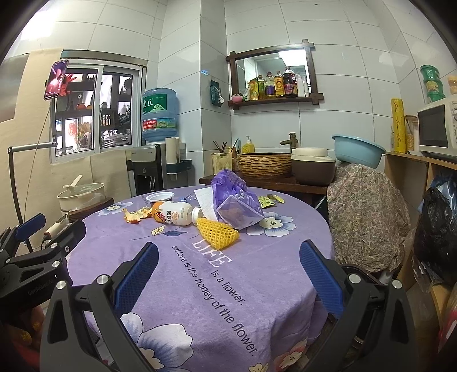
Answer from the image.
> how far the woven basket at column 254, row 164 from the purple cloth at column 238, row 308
Roughly 84.8 centimeters.
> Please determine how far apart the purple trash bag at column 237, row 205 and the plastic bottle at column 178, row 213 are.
Roughly 15.4 centimeters.
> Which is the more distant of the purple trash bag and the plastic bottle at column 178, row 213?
The plastic bottle.
